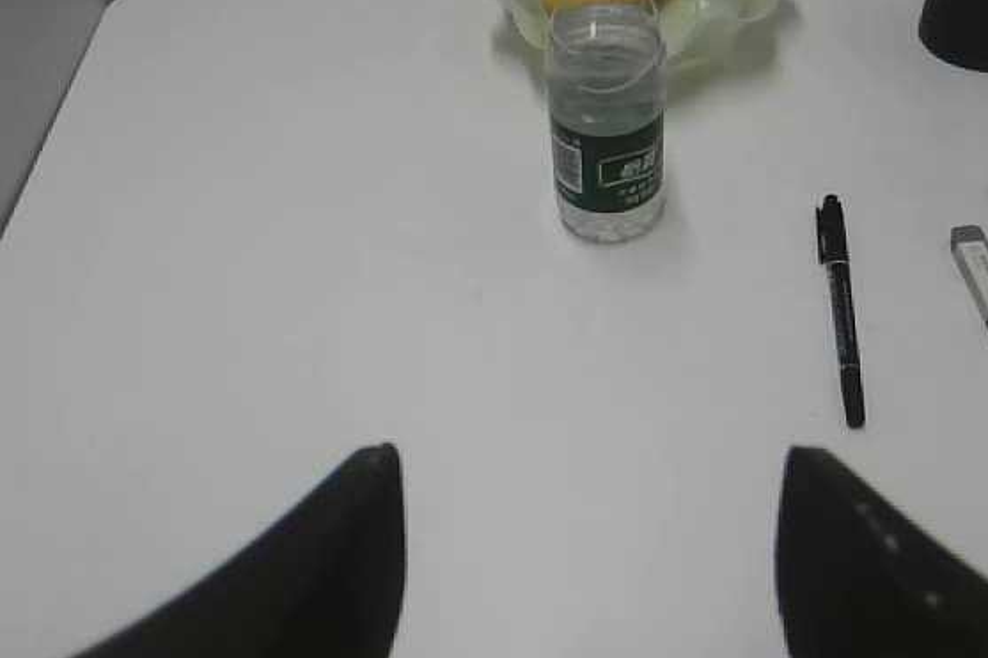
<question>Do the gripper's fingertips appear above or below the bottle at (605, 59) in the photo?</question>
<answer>Below.</answer>
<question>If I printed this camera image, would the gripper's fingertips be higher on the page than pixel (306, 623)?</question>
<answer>Yes.</answer>
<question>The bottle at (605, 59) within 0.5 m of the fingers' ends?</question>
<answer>Yes.</answer>
